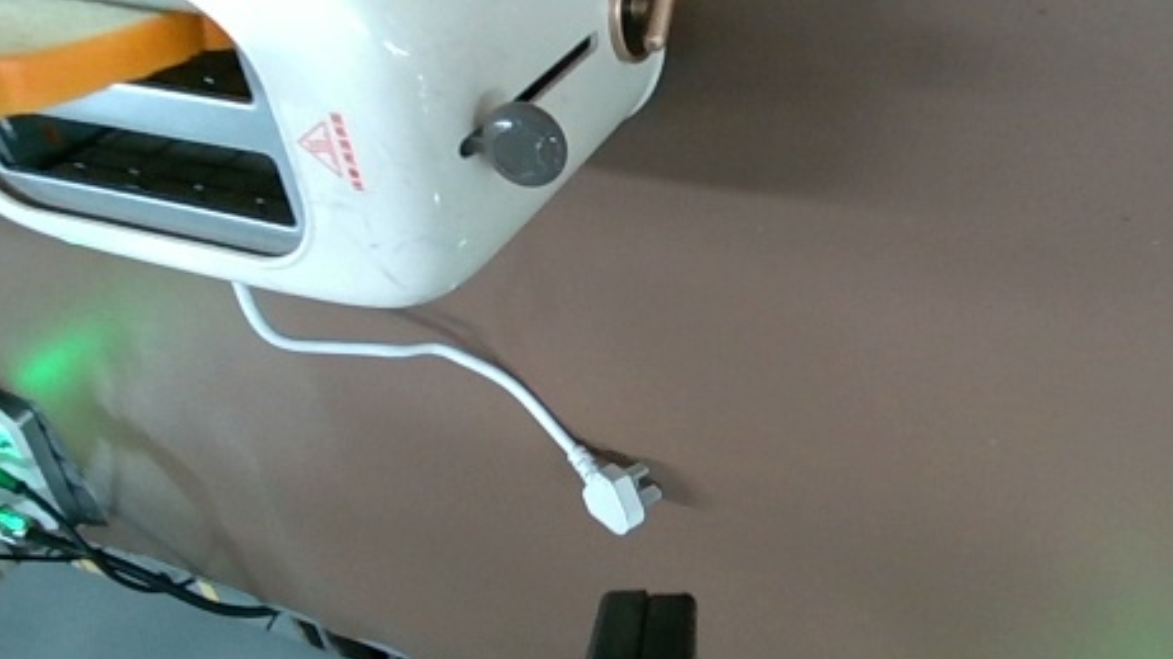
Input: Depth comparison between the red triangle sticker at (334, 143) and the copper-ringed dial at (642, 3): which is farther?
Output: The copper-ringed dial
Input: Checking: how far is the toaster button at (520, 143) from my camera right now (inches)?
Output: 10.2 in
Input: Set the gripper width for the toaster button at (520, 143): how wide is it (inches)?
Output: 1.0 in
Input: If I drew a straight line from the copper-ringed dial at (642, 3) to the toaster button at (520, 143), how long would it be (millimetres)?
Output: 105 mm
